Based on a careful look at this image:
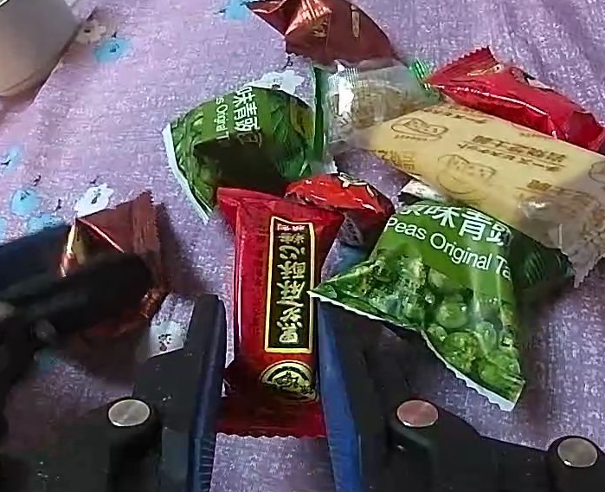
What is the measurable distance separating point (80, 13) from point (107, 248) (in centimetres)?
25.2

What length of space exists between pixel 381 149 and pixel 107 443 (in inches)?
4.65

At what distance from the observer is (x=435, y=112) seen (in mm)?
165

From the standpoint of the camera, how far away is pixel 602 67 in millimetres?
168

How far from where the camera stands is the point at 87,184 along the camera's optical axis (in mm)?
228

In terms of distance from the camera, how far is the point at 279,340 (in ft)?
0.389

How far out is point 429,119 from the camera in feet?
0.531

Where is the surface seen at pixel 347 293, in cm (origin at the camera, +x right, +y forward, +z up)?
(1.0, 12.2, -1.1)

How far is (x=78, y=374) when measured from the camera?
172 mm

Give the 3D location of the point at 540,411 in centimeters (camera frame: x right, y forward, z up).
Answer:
(6.1, 12.2, -4.4)

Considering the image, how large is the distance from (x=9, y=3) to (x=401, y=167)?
256mm

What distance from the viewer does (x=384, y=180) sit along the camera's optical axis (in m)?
0.172

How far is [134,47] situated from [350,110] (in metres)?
0.181

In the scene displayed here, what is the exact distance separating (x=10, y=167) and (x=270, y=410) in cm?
22.2

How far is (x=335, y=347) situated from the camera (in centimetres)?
10.4

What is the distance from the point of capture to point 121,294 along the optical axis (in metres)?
0.150

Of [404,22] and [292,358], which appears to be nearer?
[292,358]

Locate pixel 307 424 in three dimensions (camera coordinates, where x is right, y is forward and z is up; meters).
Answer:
(0.002, 0.115, -0.040)

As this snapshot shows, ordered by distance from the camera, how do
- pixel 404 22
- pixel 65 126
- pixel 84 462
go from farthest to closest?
pixel 65 126 > pixel 404 22 > pixel 84 462

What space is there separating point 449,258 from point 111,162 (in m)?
0.172

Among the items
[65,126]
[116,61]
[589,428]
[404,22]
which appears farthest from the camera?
[116,61]

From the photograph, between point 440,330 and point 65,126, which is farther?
point 65,126

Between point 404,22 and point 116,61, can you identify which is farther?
point 116,61
